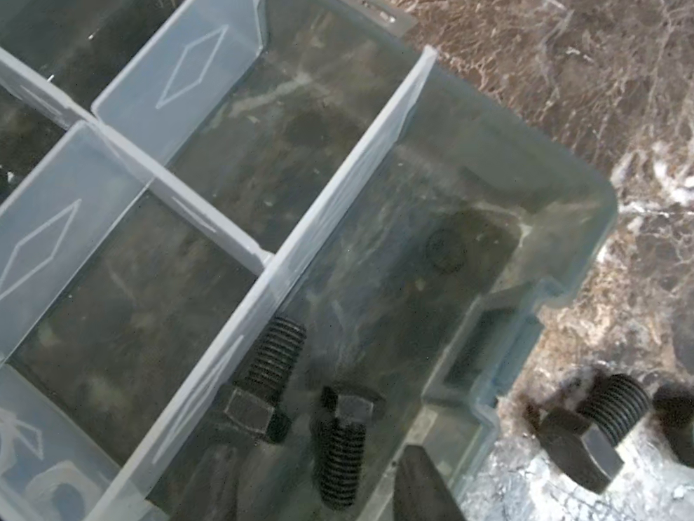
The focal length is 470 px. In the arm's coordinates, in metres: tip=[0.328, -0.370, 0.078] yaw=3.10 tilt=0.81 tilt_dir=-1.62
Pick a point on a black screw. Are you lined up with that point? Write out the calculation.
Black screw: at (343, 458)
Spot straight below the gripper: (314, 436)
Error right in the picture ≈ 0.008 m
Error up in the picture ≈ -0.004 m
Picture right, in the arm's axes = (cos(yaw), sin(yaw)) = (cos(3.10), sin(3.10)) = (-0.999, 0.042)
Picture up, in the arm's axes = (-sin(yaw), cos(yaw)) = (-0.042, -0.999)
Move = error right · picture right + error up · picture up = 0.008 · (-0.999, 0.042) + (-0.004) · (-0.042, -0.999) = (-0.008, 0.004) m
New position = tip + move = (0.328, -0.370) + (-0.008, 0.004) = (0.320, -0.366) m
Distance to move = √((-0.008)² + 0.004²) = 0.009 m
Lined up (within 0.02 m)? 0.009 < 0.02, so yes
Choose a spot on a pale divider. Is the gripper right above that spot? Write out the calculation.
Pale divider: at (347, 177)
Spot straight below the gripper: (314, 436)
Error right in the picture ≈ 0.008 m
Error up in the picture ≈ 0.064 m
Picture right, in the arm's axes = (cos(yaw), sin(yaw)) = (cos(3.10), sin(3.10)) = (-0.999, 0.042)
Picture up, in the arm's axes = (-sin(yaw), cos(yaw)) = (-0.042, -0.999)
Move = error right · picture right + error up · picture up = 0.008 · (-0.999, 0.042) + 0.064 · (-0.042, -0.999) = (-0.011, -0.064) m
New position = tip + move = (0.328, -0.370) + (-0.011, -0.064) = (0.317, -0.434) m
Distance to move = √((-0.011)² + (-0.064)²) = 0.065 m
Lined up (within 0.02 m)? 0.065 ≥ 0.02, so no
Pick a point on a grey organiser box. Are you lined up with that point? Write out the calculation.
Grey organiser box: at (577, 214)
Spot straight below the gripper: (314, 436)
Error right in the picture ≈ 0.077 m
Error up in the picture ≈ 0.059 m
Picture right, in the arm's axes = (cos(yaw), sin(yaw)) = (cos(3.10), sin(3.10)) = (-0.999, 0.042)
Picture up, in the arm's axes = (-sin(yaw), cos(yaw)) = (-0.042, -0.999)
Move = error right · picture right + error up · picture up = 0.077 · (-0.999, 0.042) + 0.059 · (-0.042, -0.999) = (-0.079, -0.056) m
New position = tip + move = (0.328, -0.370) + (-0.079, -0.056) = (0.249, -0.426) m
Distance to move = √((-0.079)² + (-0.056)²) = 0.097 m
Lined up (within 0.02 m)? 0.097 ≥ 0.02, so no
